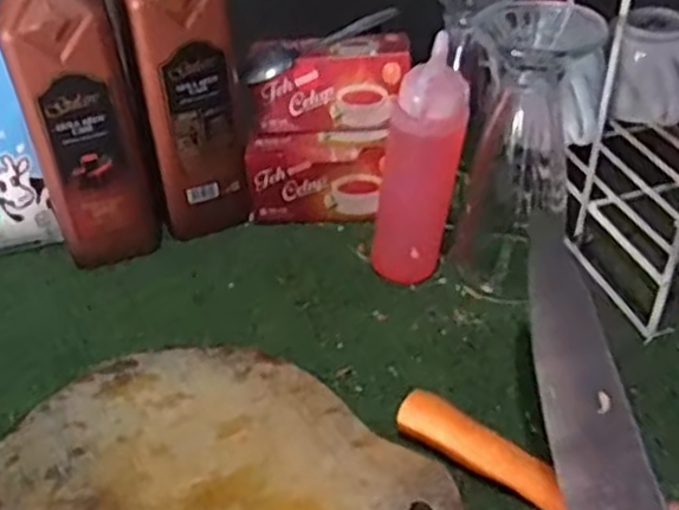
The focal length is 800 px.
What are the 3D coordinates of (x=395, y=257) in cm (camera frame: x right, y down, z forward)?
(3.9, 0.2, 58.1)

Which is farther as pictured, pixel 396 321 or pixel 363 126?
pixel 363 126

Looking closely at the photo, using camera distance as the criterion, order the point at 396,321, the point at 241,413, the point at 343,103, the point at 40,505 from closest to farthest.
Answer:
the point at 40,505, the point at 241,413, the point at 396,321, the point at 343,103

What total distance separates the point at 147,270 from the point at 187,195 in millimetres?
66

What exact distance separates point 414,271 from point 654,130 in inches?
8.66

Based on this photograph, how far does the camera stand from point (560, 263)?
430 mm

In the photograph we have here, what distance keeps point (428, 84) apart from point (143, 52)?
0.20 m

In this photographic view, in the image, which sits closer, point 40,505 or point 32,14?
point 40,505

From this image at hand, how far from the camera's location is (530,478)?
44.8cm

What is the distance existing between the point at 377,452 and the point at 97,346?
21.9 centimetres

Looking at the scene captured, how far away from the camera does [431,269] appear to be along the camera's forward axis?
0.58m

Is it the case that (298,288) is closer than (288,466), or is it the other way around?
(288,466)

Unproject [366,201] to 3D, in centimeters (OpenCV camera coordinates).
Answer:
(2.0, -4.1, 62.0)

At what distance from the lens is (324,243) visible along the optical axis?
62.0 cm

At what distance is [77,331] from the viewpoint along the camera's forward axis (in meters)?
0.56

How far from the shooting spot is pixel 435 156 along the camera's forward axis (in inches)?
21.28

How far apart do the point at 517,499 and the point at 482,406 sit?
0.222 feet

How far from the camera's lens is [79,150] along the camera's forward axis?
1.808ft

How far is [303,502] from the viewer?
435mm

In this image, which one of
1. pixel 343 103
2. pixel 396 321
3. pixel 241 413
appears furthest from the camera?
pixel 343 103

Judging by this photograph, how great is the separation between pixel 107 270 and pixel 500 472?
0.33m

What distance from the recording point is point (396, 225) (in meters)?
0.57

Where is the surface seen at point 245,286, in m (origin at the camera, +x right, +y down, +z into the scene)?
(-0.070, 0.024, 0.589)
